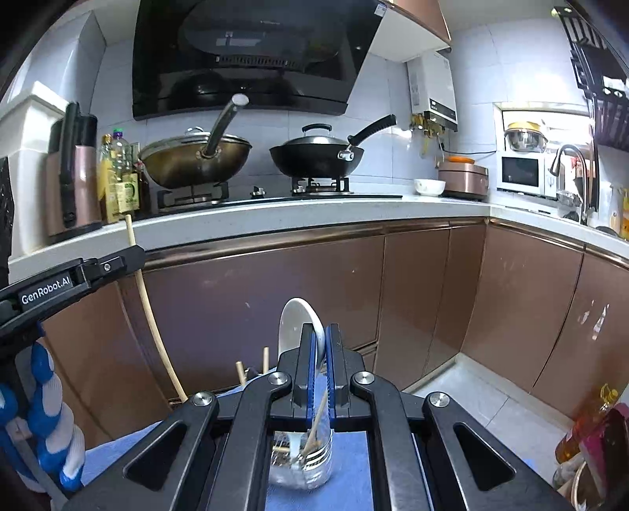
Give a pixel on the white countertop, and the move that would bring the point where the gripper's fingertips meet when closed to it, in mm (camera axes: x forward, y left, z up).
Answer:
(275, 220), offset (284, 78, 119)

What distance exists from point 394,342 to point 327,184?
0.554 metres

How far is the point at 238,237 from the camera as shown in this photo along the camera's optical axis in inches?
15.60

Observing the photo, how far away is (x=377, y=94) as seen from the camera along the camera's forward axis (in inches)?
40.61

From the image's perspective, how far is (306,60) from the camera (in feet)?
2.082

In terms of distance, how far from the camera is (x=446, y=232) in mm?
672

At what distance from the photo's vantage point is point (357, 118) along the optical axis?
1025 mm

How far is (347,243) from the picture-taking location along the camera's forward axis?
506mm

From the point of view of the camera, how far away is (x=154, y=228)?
0.317 metres

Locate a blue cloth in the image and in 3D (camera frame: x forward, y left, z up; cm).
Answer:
(354, 452), at (29.5, -5.3, -28.8)

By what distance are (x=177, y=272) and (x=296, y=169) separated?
50.7cm

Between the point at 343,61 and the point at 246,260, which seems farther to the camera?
the point at 343,61

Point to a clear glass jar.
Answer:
[301,464]

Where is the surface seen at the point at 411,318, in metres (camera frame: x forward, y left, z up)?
(0.700, -0.282, -0.155)

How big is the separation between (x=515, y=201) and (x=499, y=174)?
0.620 feet

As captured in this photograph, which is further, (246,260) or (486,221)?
(486,221)

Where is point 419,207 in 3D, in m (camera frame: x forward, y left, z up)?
(0.570, -0.254, 0.154)

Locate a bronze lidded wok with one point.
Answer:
(189, 161)

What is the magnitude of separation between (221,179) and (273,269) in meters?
0.335

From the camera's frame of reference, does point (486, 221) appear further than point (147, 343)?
Yes

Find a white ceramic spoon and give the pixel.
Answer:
(295, 326)

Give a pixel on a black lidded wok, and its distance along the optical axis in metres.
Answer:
(315, 159), 0.668 metres

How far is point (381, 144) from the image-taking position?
44.36 inches
